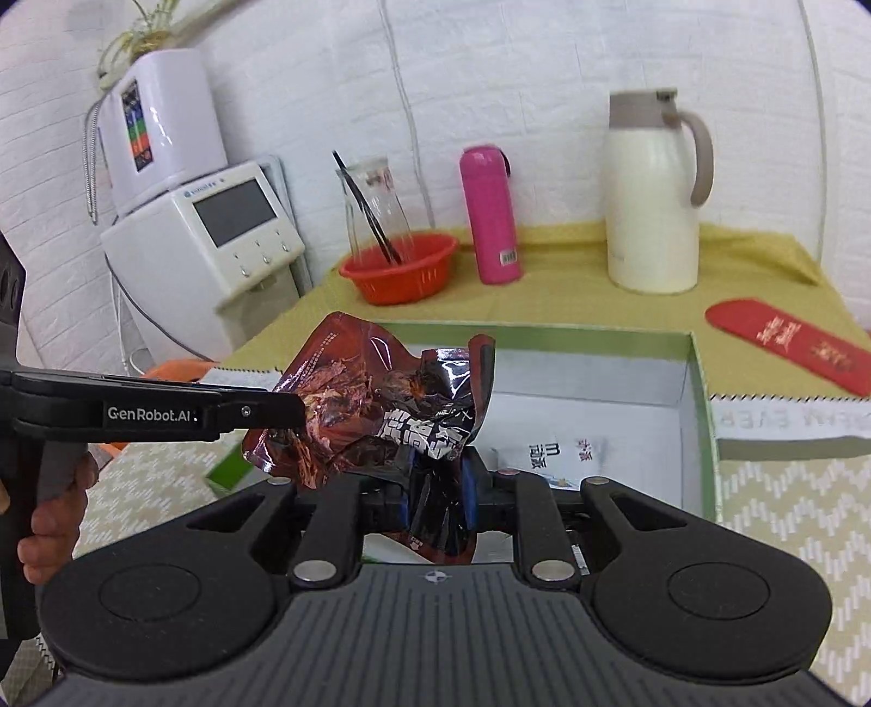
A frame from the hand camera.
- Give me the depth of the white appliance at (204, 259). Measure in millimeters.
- Roughly 580 mm
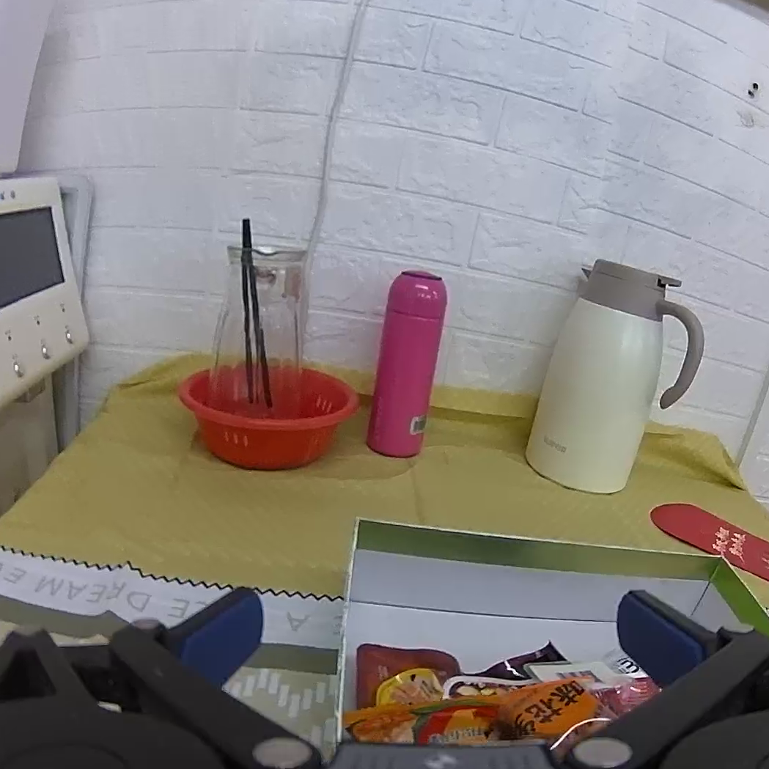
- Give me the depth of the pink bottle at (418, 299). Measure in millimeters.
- Roughly 542 mm
